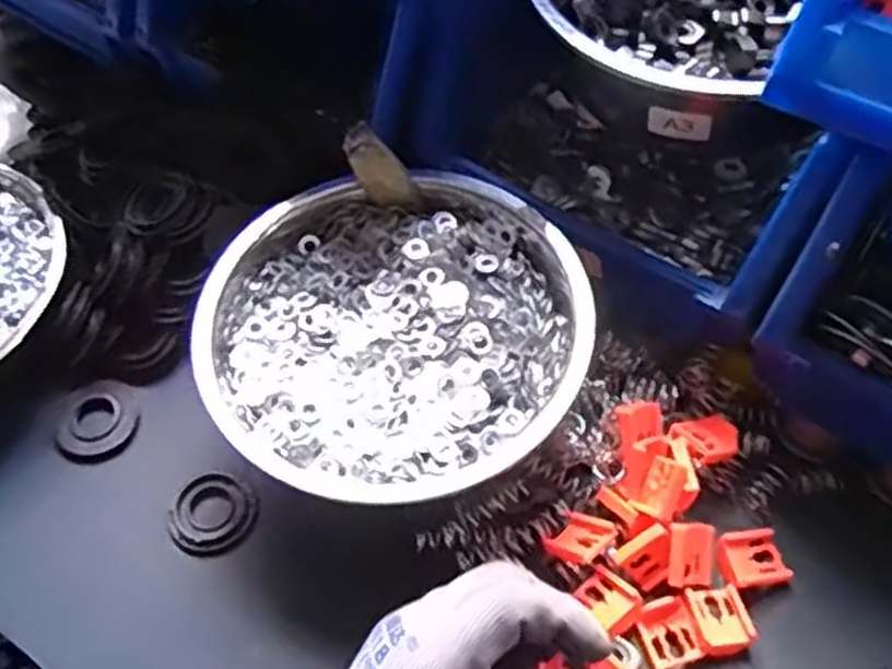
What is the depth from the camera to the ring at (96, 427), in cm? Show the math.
Opposite edges: (57, 424), (139, 424)
Actual span parallel to the image plane ≈ 4.5 cm
Apparent span = 139 − 57 = 82 px
Focal length ≈ 860 px
Distance = focal length × actual span / apparent span = 860 × 4.5 / 82 = 47.2 cm
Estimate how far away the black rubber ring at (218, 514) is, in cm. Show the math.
Opposite edges: (168, 514), (258, 514)
Actual span parallel to the image plane ≈ 4.6 cm
Apparent span = 258 − 168 = 90 px
Distance = focal length × actual span / apparent span = 860 × 4.6 / 90 = 44.0 cm
